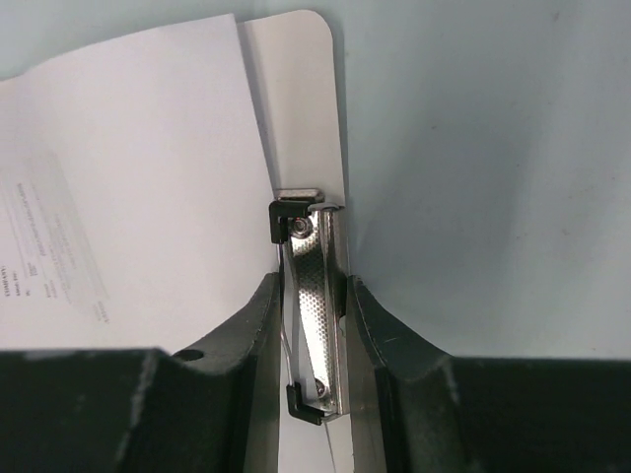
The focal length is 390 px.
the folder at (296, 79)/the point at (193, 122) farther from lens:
the point at (193, 122)
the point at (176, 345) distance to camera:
20.2 centimeters
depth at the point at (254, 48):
14.4 centimeters
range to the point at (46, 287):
25.2 centimeters
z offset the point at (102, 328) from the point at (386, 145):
8.8 centimeters
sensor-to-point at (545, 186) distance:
11.5 centimeters
